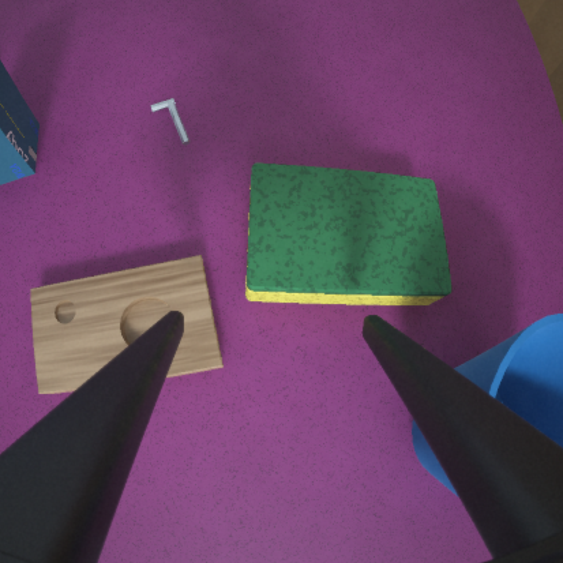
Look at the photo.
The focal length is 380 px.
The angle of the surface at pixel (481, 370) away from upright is 10 deg.
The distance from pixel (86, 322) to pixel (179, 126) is 125 millimetres.
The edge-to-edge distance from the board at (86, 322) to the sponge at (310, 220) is 17 millimetres.
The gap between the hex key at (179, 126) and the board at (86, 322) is 74 millimetres.
